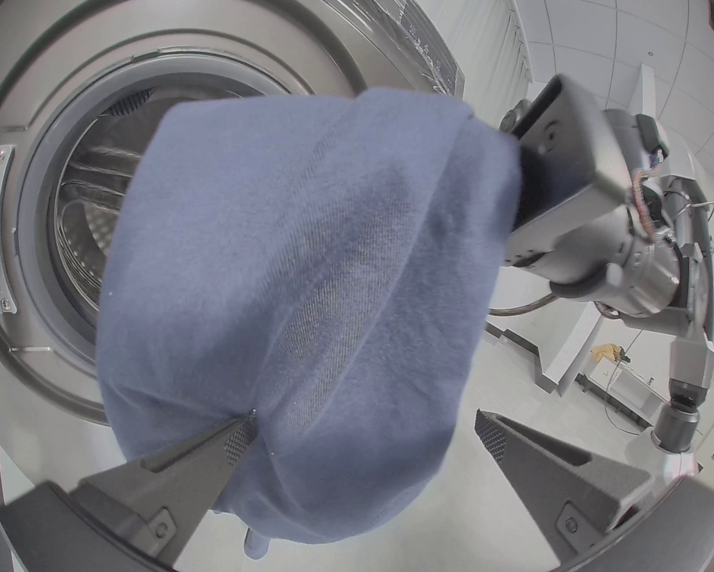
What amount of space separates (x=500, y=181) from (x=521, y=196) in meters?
0.013

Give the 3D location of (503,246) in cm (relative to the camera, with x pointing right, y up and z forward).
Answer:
(5.0, 1.4, 7.1)

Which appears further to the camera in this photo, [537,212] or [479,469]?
[479,469]

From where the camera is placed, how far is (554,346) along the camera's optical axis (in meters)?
1.418

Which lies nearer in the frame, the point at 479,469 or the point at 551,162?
the point at 551,162

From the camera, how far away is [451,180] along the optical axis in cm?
6.7

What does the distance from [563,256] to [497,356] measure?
75.82 inches

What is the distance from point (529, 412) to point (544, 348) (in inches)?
41.66

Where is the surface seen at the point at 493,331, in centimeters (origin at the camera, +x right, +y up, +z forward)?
(142.4, -46.4, 215.9)

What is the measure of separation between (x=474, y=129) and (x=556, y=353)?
6.408ft

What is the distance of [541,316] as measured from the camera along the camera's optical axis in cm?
200.3

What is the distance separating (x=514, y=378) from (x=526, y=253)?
5.742ft

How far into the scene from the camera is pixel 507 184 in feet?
0.213

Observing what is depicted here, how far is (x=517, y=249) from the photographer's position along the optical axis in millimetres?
80

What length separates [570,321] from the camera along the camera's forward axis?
51.79 inches

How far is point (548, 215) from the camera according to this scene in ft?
0.185

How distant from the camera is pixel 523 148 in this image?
0.069 metres

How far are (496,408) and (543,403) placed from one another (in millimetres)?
581

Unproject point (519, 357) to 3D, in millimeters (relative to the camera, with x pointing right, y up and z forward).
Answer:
(1482, -638, 1771)

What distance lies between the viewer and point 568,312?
1424 mm
